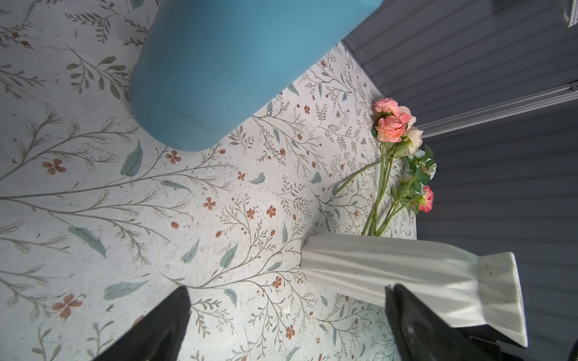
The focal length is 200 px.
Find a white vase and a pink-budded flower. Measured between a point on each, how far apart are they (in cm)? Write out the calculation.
White vase: pixel (466, 285), depth ≈ 18.6 cm
Pink-budded flower: pixel (386, 104), depth ≈ 56.0 cm
Gap in the image plane ≈ 30.5 cm
Depth gap = 56.0 − 18.6 = 37.4 cm
Straight-line distance = √(gap in the image plane² + depth gap²) = √(30.5² + 37.4²) = 48.3 cm
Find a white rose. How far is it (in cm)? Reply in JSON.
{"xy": [414, 133], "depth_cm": 65.3}
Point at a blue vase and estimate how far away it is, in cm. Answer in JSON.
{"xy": [225, 51], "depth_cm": 10.6}
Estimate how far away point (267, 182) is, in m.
0.307
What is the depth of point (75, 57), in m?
0.179
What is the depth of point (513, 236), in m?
0.594
